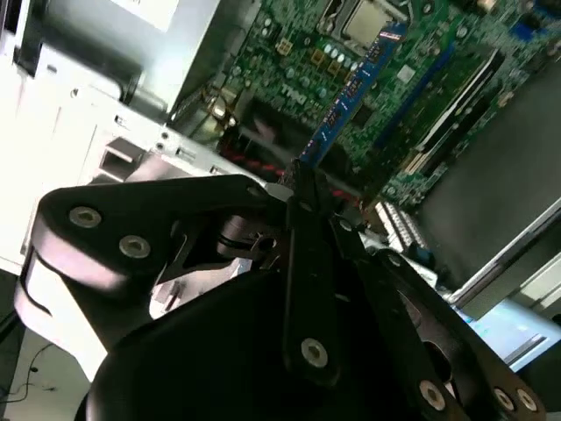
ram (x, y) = column 353, row 89
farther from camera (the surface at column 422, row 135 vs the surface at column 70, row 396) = the surface at column 70, row 396
